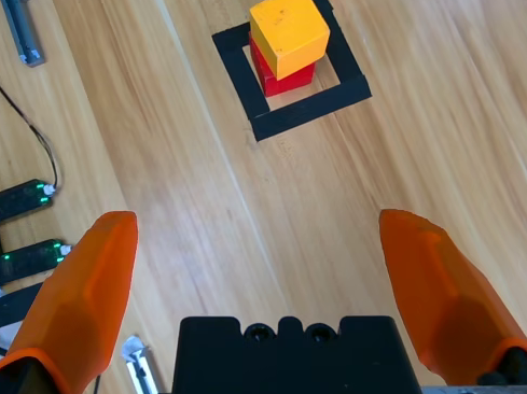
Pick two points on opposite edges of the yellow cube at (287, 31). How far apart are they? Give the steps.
Actual size ~ 4.4 cm
Edges: (259, 48), (319, 13)
Apparent size = sqrt((319 - 259)**2 + (48 - 13)**2) = 69 px
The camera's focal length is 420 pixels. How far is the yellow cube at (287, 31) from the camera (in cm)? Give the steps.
Depth = focal length * actual size / apparent size = 420 * 4.4 / 69 = 26.8 cm
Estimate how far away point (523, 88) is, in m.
0.339
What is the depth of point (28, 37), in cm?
35.7
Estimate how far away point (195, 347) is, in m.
0.077
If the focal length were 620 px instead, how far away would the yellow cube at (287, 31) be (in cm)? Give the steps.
Depth = focal length * actual size / apparent size = 620 * 4.4 / 69 = 39.5 cm
